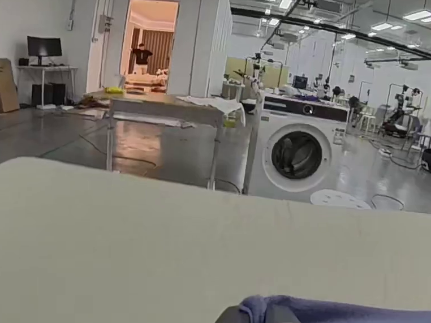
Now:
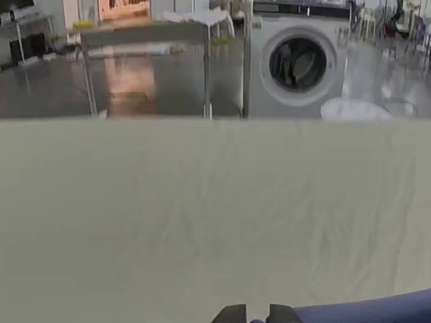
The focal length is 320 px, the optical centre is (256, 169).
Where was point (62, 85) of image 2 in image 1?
[75, 137]
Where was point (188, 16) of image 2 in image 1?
[207, 102]
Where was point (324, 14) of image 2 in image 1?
[324, 115]
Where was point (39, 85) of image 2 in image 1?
[52, 131]
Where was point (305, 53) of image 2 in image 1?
[305, 146]
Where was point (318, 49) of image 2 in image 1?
[316, 144]
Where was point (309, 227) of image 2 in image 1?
[289, 273]
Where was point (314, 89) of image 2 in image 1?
[308, 179]
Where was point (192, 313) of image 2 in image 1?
[206, 311]
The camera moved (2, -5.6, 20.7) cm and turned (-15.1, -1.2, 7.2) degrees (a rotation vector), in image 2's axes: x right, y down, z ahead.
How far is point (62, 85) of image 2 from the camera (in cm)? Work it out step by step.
Match in image 1: (75, 137)
Lens distortion: too large to triangulate
Estimated depth ≈ 310.3 cm
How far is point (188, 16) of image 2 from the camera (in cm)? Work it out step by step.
Match in image 1: (207, 102)
Lens distortion: too large to triangulate
Estimated depth ≈ 158.2 cm
